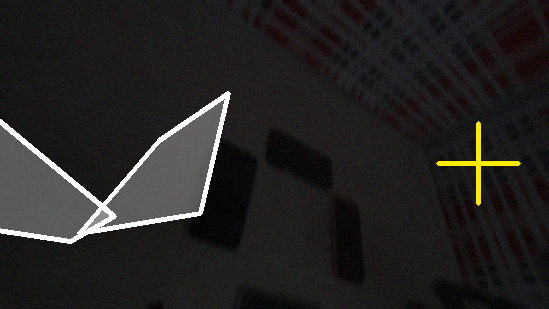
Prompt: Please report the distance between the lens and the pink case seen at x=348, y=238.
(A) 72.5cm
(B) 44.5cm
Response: B

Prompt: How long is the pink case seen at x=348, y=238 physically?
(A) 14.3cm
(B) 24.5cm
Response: A

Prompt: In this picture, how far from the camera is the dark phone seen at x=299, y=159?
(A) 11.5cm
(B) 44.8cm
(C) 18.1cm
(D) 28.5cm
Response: B

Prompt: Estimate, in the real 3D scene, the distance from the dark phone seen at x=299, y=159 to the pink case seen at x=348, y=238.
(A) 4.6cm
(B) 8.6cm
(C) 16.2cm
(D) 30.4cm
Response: C

